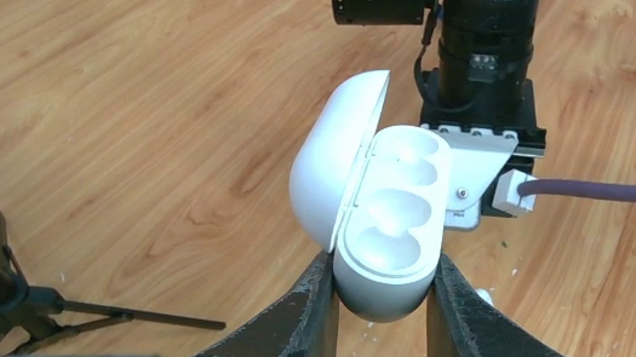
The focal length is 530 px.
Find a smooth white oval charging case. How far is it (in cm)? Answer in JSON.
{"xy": [367, 189], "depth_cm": 12.6}
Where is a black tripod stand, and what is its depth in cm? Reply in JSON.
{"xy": [0, 305], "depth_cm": 27.7}
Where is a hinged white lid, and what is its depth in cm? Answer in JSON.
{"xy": [332, 154], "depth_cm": 11.7}
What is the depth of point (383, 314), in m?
0.118
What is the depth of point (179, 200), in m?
0.413
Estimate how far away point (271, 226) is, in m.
0.414
